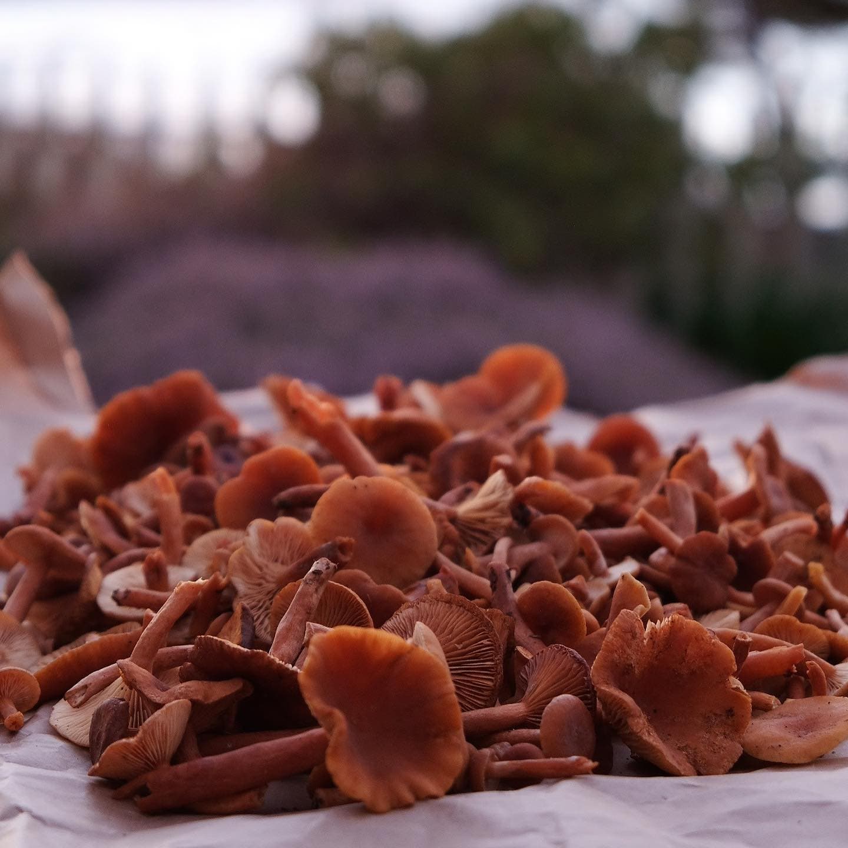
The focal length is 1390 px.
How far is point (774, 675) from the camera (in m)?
0.333
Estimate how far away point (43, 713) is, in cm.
33.5
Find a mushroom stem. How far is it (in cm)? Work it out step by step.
Location: (229, 772)
Opposite edges: (122, 794), (325, 745)
Size in pixels = √((325 - 122)² + (794 - 745)²) = 209 px
True size ≈ 4.4 cm
Distance = focal length · true size / size in pixels = 1390 · 4.4 / 209 = 29.3 cm
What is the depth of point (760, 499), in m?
0.422
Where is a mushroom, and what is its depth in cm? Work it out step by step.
Location: (346, 731)
Opposite edges: (127, 792), (453, 695)
Size in pixels = √((453 - 127)² + (792 - 695)²) = 340 px
True size ≈ 7.0 cm
Distance = focal length · true size / size in pixels = 1390 · 7.0 / 340 = 28.6 cm
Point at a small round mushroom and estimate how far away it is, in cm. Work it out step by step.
Location: (378, 527)
Opposite edges: (324, 493), (431, 562)
Size in pixels = √((431 - 324)² + (562 - 493)²) = 127 px
True size ≈ 3.2 cm
Distance = focal length · true size / size in pixels = 1390 · 3.2 / 127 = 35.0 cm
